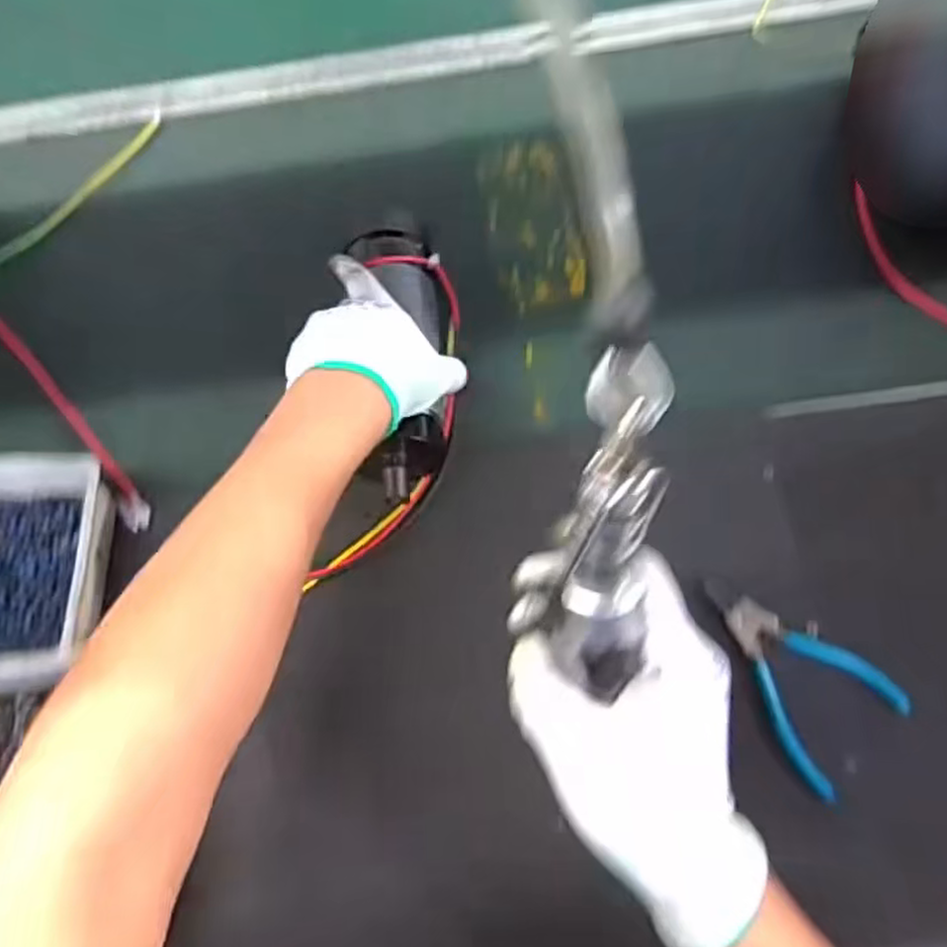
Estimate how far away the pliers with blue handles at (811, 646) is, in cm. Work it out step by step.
Edge pixels: (706, 580), (833, 801)
True size ≈ 16.0 cm
Size in pixels = sqrt((833 - 706)^2 + (801 - 580)^2) = 255 px
Focal length ≈ 720 px
Distance = focal length * true size / size in pixels = 720 * 16.0 / 255 = 45.2 cm
